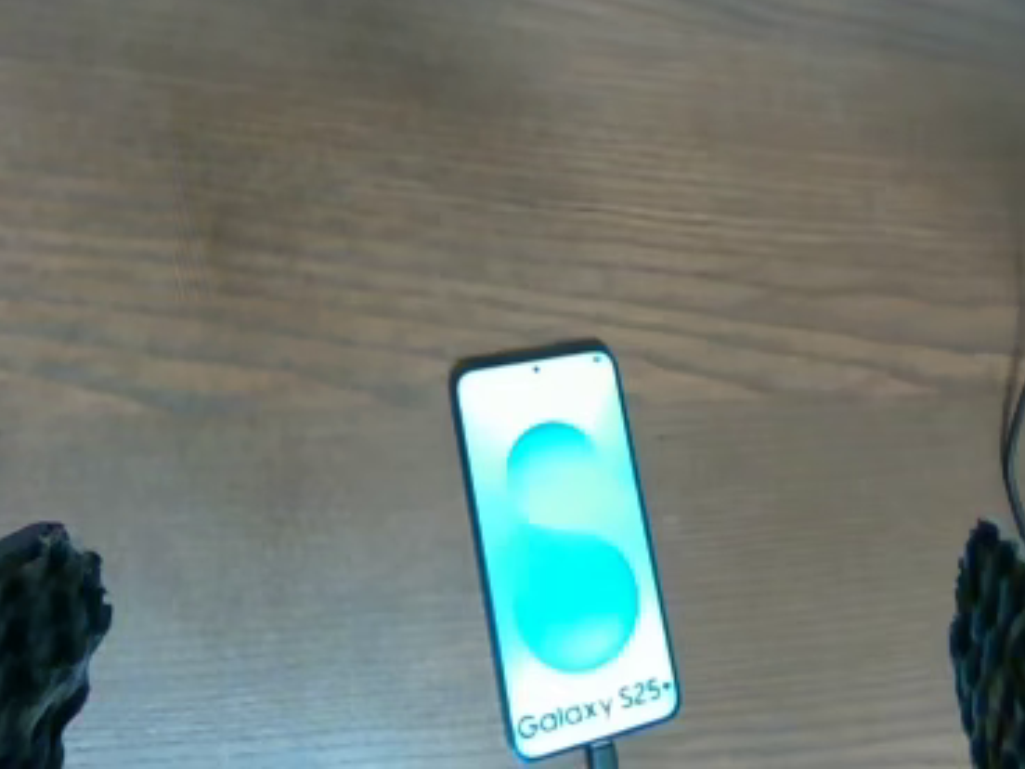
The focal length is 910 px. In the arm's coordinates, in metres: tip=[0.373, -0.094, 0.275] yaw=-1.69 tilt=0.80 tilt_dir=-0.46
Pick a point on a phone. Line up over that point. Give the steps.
Phone: at (564, 536)
Spot straight below the gripper: (289, 549)
Gap right in the image ≈ 0.110 m
Gap up in the image ≈ 0.006 m
Image right, in the arm's axes = (cos(yaw), sin(yaw)) = (cos(-1.69), sin(-1.69)) = (-0.119, -0.993)
Image up, in the arm's axes = (-sin(yaw), cos(yaw)) = (0.993, -0.119)
Move = gap right × image right + gap up × image up = 0.110 × (-0.119, -0.993) + 0.006 × (0.993, -0.119) = (-0.007, -0.110) m
New position = tip + move = (0.373, -0.094) + (-0.007, -0.110) = (0.366, -0.204) m
Length of the move = √((-0.007)² + (-0.110)²) = 0.110 m
Lined up to begin with (within 0.02 m)? 0.110 ≥ 0.02, so no
